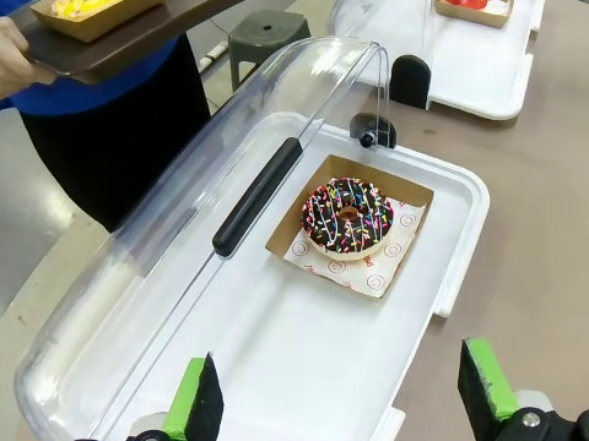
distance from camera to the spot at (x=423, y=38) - 61.7 cm
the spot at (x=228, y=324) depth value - 43.3 cm
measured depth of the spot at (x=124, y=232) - 31.5 cm
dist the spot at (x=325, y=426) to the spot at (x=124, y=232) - 23.8 cm
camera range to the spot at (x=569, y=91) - 58.0 cm
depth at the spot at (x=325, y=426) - 36.6 cm
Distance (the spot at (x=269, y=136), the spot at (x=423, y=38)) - 42.0 cm
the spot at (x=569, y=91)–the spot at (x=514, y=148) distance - 18.7 cm
